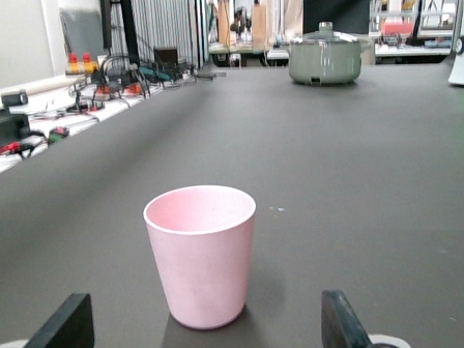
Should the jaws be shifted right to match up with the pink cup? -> nope
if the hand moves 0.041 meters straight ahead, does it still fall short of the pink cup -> yep
